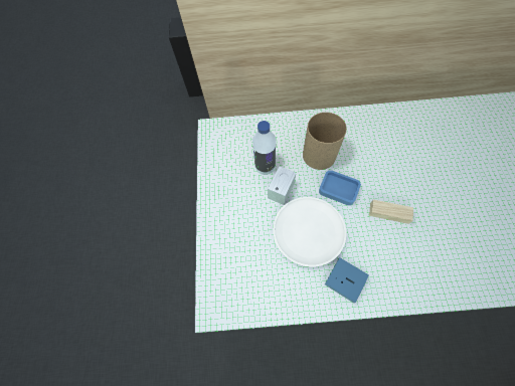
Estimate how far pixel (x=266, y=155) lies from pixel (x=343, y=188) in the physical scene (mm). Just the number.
239
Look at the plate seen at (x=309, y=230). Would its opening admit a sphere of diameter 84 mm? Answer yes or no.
Yes.
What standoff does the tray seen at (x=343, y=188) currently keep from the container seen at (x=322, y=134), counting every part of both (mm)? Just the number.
16
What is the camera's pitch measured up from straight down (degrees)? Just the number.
25
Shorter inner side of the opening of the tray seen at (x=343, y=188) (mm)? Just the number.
62
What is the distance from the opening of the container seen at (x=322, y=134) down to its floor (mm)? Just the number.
130
